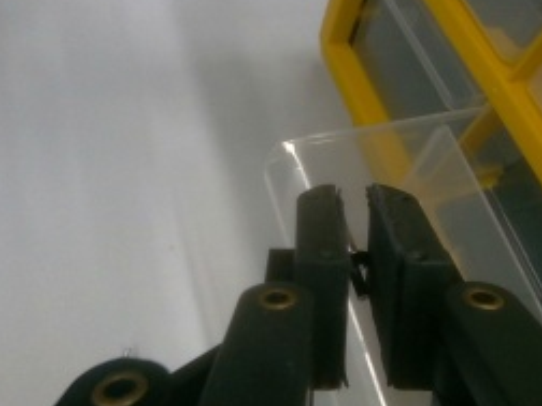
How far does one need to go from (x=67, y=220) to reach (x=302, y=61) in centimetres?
18.7

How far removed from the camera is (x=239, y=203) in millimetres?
276

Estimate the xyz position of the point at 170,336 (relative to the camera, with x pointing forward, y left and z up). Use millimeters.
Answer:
(238, 49, -66)

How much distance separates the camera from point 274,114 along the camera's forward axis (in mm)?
308

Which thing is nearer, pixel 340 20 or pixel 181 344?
pixel 181 344

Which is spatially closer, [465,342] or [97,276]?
[465,342]

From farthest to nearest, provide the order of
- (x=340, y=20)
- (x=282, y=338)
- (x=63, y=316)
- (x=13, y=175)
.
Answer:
1. (x=340, y=20)
2. (x=13, y=175)
3. (x=63, y=316)
4. (x=282, y=338)

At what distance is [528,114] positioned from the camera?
0.176 meters

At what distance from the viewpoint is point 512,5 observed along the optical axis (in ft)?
0.588

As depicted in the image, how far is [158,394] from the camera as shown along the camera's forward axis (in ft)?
0.187

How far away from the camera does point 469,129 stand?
20.3cm

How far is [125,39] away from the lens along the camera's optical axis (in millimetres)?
321

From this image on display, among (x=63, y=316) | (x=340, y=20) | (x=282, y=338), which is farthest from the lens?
(x=340, y=20)

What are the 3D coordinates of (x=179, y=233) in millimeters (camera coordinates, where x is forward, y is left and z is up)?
(263, 50, -16)

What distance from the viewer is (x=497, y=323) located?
62mm

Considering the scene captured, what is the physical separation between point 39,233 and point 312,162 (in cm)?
15.7

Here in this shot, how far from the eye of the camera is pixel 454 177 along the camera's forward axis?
0.630ft

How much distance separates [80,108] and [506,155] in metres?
0.241

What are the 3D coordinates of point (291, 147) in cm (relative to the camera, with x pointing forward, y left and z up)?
(17.4, -0.8, 2.1)

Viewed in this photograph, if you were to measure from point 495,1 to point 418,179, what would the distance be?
0.084m

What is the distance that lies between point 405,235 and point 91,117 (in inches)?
9.98

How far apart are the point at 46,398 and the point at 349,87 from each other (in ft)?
0.772

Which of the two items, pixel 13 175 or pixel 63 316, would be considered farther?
pixel 13 175
